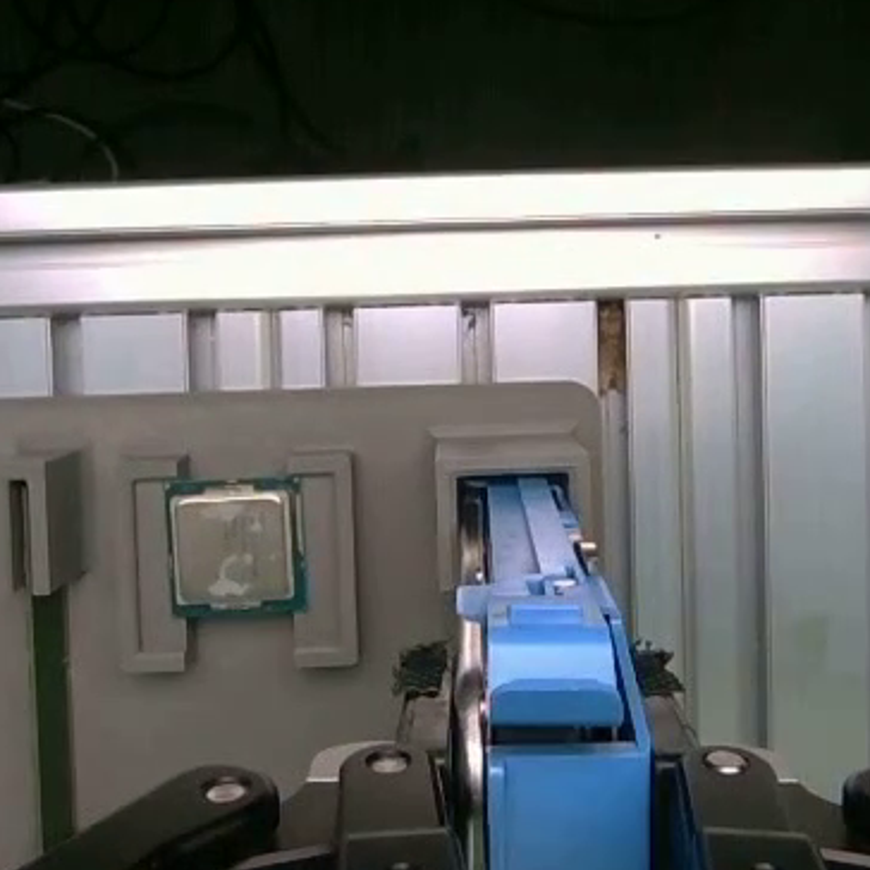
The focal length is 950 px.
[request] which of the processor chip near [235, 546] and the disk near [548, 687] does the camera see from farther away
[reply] The farther one is the processor chip.
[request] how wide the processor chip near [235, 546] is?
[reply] Approximately 3.6 centimeters.
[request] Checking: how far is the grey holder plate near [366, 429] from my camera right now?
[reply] Its depth is about 26.8 centimeters.
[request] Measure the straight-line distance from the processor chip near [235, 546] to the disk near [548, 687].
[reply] It's about 15.3 centimeters.
